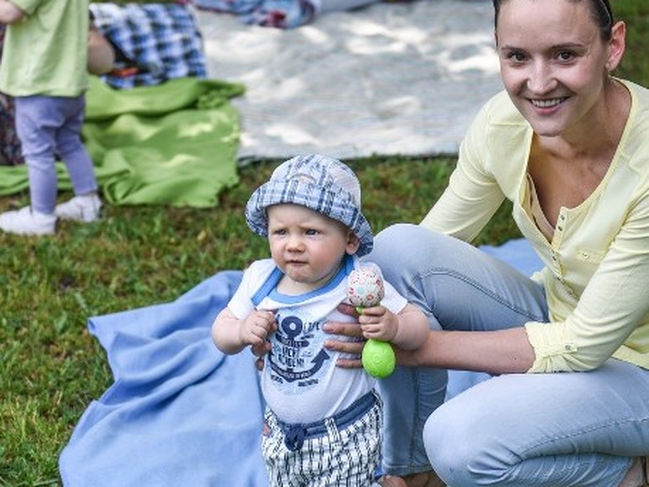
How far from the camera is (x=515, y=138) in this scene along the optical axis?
10.0 feet

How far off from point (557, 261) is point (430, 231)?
31 cm

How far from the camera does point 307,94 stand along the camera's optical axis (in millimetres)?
6179

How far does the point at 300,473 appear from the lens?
9.43 ft

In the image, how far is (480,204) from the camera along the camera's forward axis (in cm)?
325

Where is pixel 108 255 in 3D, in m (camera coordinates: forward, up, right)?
(4.61, -0.04, -0.72)

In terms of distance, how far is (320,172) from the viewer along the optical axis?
2782mm

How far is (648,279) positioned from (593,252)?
166mm

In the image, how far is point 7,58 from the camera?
15.4 ft

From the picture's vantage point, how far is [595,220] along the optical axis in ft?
9.49

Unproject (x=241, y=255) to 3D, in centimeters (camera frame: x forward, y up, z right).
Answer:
(462, -4, -28)

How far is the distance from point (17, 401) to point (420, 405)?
119 centimetres

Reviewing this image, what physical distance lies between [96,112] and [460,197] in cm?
282

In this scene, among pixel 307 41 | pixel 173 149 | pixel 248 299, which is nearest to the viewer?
pixel 248 299

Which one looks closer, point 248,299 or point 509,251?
point 248,299

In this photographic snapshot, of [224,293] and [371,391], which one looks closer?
[371,391]

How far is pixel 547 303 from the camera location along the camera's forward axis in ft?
10.8

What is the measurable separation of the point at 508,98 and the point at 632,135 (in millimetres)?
340

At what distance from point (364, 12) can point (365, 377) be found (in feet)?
14.8

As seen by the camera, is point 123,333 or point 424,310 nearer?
point 424,310

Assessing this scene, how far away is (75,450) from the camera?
11.5 feet

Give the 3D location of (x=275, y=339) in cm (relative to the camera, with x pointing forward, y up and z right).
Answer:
(285, -20, -10)

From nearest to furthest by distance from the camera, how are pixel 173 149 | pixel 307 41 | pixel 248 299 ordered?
1. pixel 248 299
2. pixel 173 149
3. pixel 307 41
